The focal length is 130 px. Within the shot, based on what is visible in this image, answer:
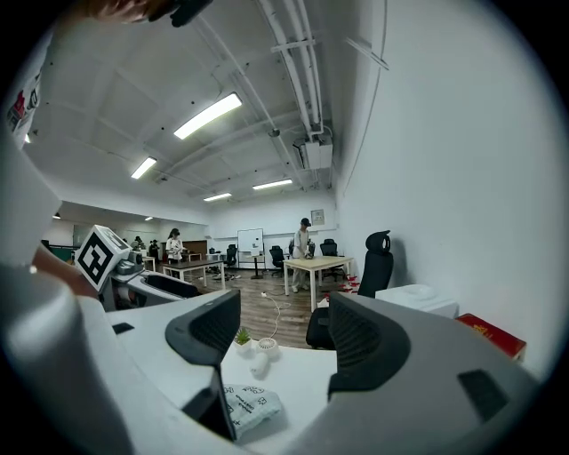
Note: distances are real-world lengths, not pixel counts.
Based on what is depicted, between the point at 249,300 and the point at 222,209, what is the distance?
476.3 cm

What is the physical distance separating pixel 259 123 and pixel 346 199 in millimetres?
2402

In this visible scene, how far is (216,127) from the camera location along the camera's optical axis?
2363mm

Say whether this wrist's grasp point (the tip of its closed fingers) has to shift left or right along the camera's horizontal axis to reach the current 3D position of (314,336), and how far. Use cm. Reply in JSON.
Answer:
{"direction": "right", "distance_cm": 24.3}

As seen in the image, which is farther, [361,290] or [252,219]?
[252,219]

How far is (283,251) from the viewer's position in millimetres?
5195

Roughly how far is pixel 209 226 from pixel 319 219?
203.04 inches

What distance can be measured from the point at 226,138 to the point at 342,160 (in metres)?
2.573

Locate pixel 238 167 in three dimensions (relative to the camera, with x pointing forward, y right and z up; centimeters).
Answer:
(387.6, -133.7, 183.2)

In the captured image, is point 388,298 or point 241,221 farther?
point 241,221

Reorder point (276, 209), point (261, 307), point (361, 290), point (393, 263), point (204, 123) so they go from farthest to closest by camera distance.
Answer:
point (276, 209), point (261, 307), point (204, 123), point (361, 290), point (393, 263)

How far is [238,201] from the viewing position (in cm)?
583.6

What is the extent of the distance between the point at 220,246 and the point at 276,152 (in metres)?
4.827

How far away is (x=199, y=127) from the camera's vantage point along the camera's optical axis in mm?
1549

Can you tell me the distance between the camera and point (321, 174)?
4044mm

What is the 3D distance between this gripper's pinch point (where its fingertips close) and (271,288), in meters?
3.506

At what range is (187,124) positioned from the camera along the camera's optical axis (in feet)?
4.723

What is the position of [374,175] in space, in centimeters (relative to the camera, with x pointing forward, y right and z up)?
(112.3, 92.0, 50.2)

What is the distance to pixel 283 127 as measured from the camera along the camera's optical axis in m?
2.373

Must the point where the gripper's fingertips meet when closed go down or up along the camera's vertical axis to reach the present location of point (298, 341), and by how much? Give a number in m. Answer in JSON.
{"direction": "down", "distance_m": 1.294}

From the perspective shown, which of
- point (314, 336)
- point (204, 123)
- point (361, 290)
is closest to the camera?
point (314, 336)

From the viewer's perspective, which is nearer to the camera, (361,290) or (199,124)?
(361,290)

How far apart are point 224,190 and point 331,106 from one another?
4.774m

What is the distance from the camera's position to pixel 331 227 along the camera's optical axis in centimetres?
470.4

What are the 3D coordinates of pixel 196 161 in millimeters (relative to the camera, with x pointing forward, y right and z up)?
(3052, -2280, 1751)

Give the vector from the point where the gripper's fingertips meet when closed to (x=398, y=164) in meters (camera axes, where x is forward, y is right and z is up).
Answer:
(0.579, 0.796, 0.467)

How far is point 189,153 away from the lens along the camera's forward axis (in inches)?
118.76
